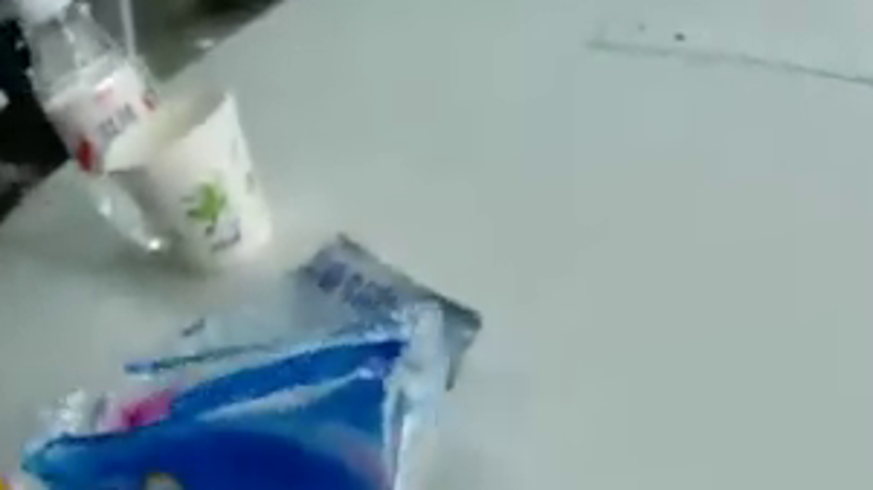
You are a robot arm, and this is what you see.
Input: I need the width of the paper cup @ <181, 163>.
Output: About 0.062 meters, judging by the image.
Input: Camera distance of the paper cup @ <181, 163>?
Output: Approximately 0.277 meters.
